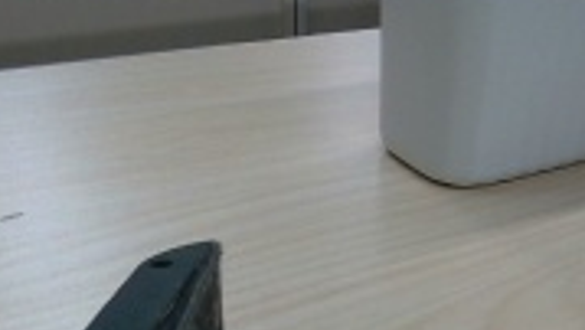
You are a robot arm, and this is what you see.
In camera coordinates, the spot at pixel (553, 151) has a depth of 30 centimetres.
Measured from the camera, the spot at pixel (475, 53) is 27 centimetres away.
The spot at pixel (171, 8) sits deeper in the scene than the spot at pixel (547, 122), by 132 centimetres.
